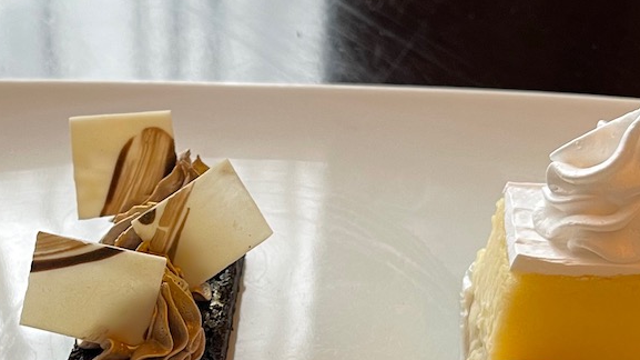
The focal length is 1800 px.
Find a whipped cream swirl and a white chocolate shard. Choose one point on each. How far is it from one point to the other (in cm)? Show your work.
Whipped cream swirl: at (615, 187), depth: about 35.0 cm
White chocolate shard: at (90, 290), depth: about 35.7 cm
Offset in the image plane: about 10.4 cm
Depth offset = 35.7 - 35.0 = 0.7 cm
Straight-line distance = sqrt(offset in the image plane^2 + depth offset^2) = sqrt(10.4^2 + 0.7^2) = 10.4 cm
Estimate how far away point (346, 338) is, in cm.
39.4
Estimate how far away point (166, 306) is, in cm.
36.1
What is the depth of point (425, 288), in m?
0.407
